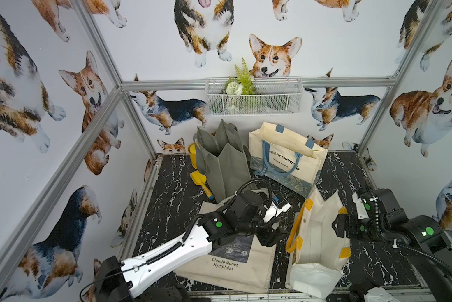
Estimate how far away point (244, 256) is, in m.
0.860
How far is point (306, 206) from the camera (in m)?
0.766
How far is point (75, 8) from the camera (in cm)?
71.3
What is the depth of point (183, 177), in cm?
114.4
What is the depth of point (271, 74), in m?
0.936
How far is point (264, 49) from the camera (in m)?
0.861
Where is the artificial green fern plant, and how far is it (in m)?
(242, 84), 0.834 m
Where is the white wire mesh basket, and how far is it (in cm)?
(272, 95), 86.0 cm
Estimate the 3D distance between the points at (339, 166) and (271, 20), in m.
0.768
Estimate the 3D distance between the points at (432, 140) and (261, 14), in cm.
77.0
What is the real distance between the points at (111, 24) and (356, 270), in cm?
128.0
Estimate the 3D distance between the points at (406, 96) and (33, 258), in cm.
137.9
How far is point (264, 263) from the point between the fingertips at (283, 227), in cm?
22.1
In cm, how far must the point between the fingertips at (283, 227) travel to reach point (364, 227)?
23.3
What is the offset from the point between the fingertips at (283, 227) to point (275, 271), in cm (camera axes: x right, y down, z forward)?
-1.0, 20.0, 13.6
